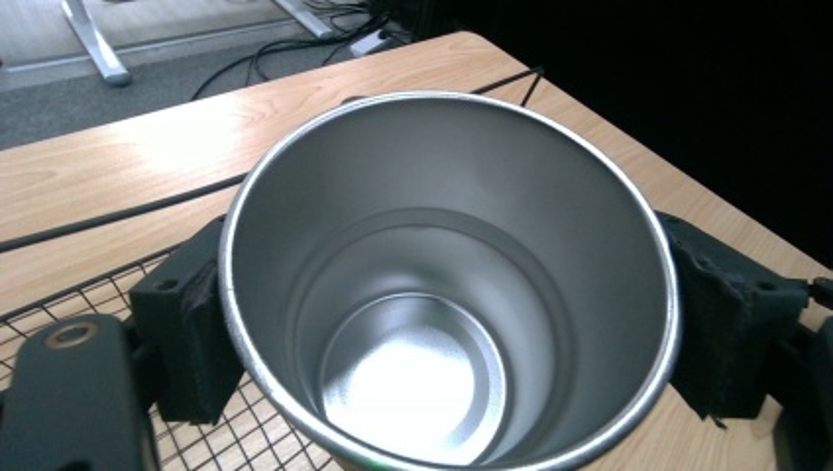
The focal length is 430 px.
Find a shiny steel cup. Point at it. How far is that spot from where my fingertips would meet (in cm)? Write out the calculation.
Where the fingertips would meet: pixel (435, 217), depth ≈ 10.8 cm
Shiny steel cup: pixel (448, 283), depth ≈ 12.9 cm
Forward = object depth − fingertip depth = 12.9 − 10.8 = 2.1 cm
Right of the fingertips ≈ 0.5 cm
Down from the fingertips ≈ 1.9 cm
Total distance = √(forward² + right² + down²) = √(2.1² + 0.5² + 1.9²) = 2.9 cm
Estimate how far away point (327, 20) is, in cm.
186.1
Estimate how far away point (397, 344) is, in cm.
12.4
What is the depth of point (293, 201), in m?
0.087
